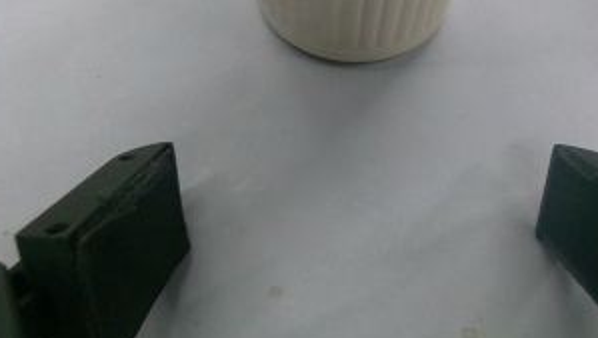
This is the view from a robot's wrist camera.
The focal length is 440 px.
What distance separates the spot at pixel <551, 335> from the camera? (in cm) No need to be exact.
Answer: 9
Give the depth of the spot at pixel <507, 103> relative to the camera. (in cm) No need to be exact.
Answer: 11
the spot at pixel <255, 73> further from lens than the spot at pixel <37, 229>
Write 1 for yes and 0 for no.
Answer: 1
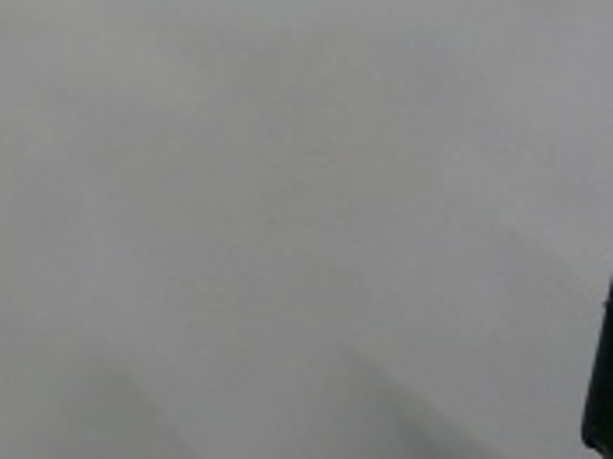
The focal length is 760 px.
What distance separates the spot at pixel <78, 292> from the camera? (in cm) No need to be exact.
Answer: 13
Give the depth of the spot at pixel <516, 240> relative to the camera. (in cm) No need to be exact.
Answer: 15
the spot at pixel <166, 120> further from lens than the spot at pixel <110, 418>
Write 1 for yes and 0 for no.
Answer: 1
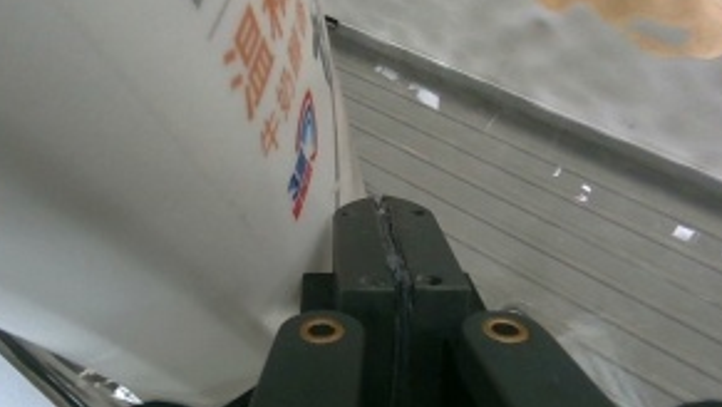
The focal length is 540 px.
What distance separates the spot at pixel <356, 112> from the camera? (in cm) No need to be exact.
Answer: 20
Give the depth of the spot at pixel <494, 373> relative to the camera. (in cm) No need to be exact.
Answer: 6
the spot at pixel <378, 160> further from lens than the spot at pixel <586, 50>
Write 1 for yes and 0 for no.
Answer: 1
